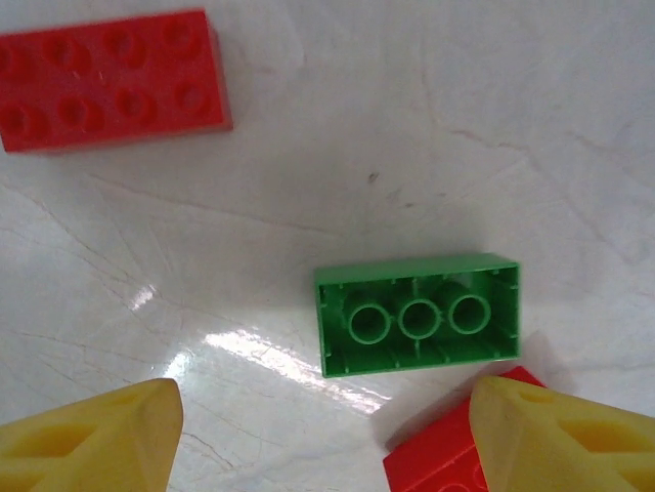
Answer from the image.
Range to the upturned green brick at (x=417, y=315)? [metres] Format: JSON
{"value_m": 0.132}
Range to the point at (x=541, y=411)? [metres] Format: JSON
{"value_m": 0.071}
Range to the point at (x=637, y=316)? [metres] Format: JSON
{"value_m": 0.152}
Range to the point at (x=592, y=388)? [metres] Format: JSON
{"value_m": 0.156}
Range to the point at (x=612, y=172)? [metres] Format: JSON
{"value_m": 0.143}
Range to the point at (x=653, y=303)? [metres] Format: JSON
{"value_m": 0.152}
